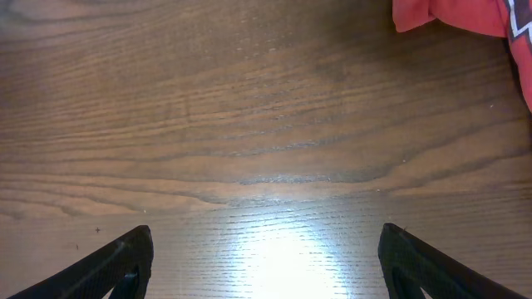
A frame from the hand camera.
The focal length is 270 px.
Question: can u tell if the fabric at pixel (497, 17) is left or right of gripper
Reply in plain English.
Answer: To center on the fabric, the arm must translate right.

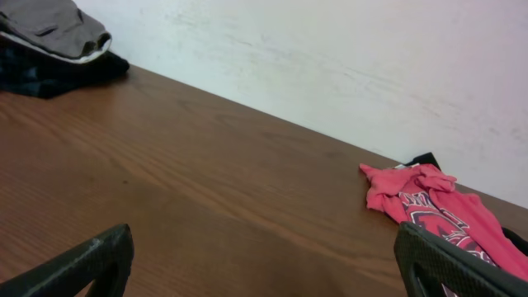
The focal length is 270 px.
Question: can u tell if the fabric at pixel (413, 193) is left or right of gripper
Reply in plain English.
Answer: To center on the fabric at pixel (413, 193), the arm must translate right.

